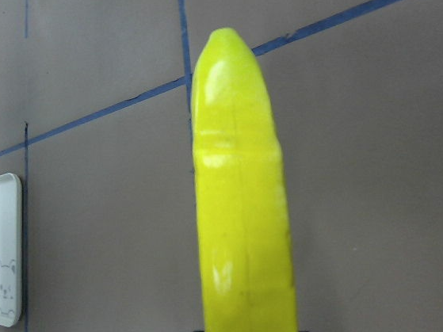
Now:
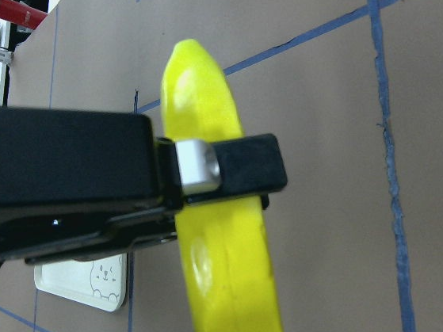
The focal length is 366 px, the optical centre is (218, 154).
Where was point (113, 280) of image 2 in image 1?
[11, 297]
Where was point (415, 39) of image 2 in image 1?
hidden
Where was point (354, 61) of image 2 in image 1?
[177, 120]
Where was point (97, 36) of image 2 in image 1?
out of view
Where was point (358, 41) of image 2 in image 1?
[179, 105]
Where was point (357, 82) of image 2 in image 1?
[179, 137]
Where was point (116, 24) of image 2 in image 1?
[9, 56]
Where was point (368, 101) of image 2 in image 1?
[185, 153]
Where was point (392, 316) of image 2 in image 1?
[197, 317]
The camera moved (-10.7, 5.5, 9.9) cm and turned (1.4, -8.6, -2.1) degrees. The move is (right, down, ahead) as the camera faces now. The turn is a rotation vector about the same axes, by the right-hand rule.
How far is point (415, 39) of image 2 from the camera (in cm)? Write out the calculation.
In image 1: hidden, so can't triangulate
Estimated depth ≈ 29.8 cm
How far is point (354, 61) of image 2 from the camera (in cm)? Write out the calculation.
In image 1: (177, 120)
Lens distortion: small
With the camera's turn undone = (177, 120) rotated by (-1.4, 8.6, 2.1) degrees = (233, 129)
Shift in x = 233 − 354 = -121 px
Pixels from centre = 233 − 218 = 15 px
Depth = (focal length × move right − pixels from centre × move ahead) ÷ shift = (366 × (-10.7) − 15 × 9.9) ÷ (-121) = (-3916.2 − 148.5) ÷ (-121) = -4064.7 ÷ (-121) = 33.6 cm
